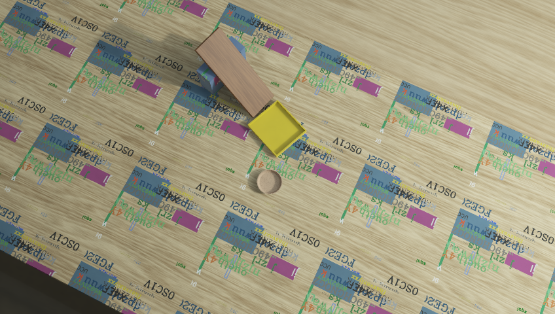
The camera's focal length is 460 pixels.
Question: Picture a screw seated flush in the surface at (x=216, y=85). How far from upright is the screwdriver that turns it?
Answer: 90°

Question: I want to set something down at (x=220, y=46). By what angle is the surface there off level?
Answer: 39°

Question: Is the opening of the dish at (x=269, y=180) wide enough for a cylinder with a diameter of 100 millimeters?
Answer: No

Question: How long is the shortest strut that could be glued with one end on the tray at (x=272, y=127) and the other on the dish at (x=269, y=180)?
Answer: 29 millimeters

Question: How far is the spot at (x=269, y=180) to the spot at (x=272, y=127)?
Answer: 113 millimeters

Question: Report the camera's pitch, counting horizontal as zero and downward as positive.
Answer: 76°

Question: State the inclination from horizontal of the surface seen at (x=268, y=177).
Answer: 0°

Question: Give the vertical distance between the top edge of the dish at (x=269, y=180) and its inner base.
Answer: 8 millimeters

